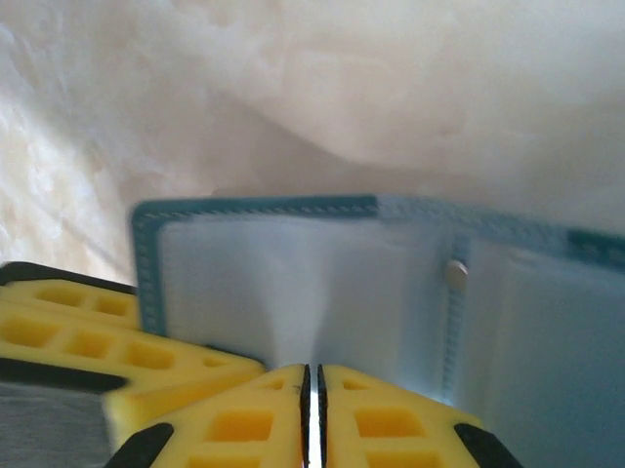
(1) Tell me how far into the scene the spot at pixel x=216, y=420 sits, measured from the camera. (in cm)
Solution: 6.8cm
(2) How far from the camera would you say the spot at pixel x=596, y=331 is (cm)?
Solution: 7.4cm
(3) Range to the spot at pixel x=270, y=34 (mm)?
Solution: 99mm
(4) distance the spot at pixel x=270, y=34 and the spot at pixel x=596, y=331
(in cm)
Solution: 10.0cm
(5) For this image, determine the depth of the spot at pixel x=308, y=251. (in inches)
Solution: 3.8in
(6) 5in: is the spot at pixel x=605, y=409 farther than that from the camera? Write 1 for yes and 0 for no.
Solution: 0
